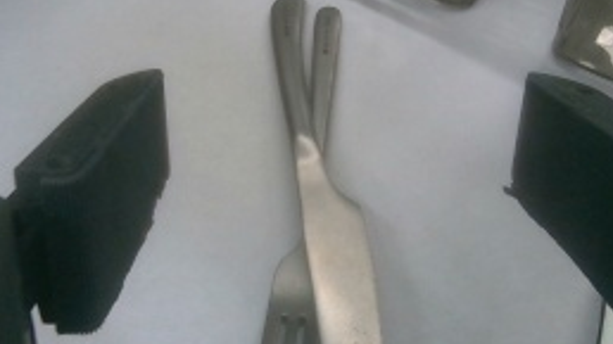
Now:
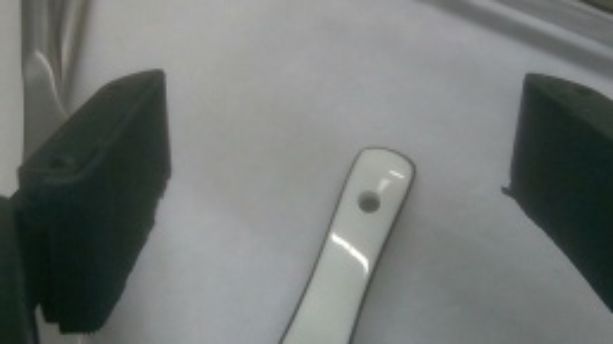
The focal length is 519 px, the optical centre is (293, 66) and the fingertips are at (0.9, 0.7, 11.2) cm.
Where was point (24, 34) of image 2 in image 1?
[287, 120]
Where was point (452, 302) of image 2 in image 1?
out of view
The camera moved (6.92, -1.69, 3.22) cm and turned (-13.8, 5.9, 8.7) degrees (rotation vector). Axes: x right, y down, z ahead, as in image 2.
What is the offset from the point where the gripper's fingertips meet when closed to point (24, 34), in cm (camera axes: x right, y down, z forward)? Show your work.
Match in image 1: (287, 120)
Lens distortion: small
Corrected for the turn = (287, 120) rotated by (13.8, -5.9, -8.7) degrees = (232, -1)
Shift in x = 232 - 24 = 208 px
Pixels from centre = 232 - 293 = -61 px
Depth = (focal length * move right - pixels from centre * move ahead) / shift = (519 * 6.92 - (-61) * 3.22) / 208 = (3591.48 - (-196.42)) / 208 = 3787.9 / 208 = 18.2 cm
Right of the camera = (x - centre x) * depth / focal length = (24 - 293) * 18.2 / 519 = -9.4 cm
Down from the camera = (y - centre y) * depth / focal length = (34 - 66) * 18.2 / 519 = -1.1 cm
Offset = (right, down, depth) - fingertips = (-9.4, -1.1, 18.2) - (0.9, 0.7, 11.2) = (-10.3, -1.8, 7.0) cm
Would the fingertips close on that exact spot? no
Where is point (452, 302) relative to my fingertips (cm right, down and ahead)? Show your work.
Match in image 1: out of view, so can't triangulate
Depth by eye ~ 13.4 cm
Right of the camera = (x - centre x) * depth / focal length = (452 - 293) * 13.4 / 519 = 4.1 cm
Down from the camera = (y - centre y) * depth / focal length = (302 - 66) * 13.4 / 519 = 6.1 cm
Offset = (right, down, depth) - fingertips = (4.1, 6.1, 13.4) - (0.9, 0.7, 11.2) = (3.2, 5.4, 2.2) cm
Would the fingertips close on that exact spot? no
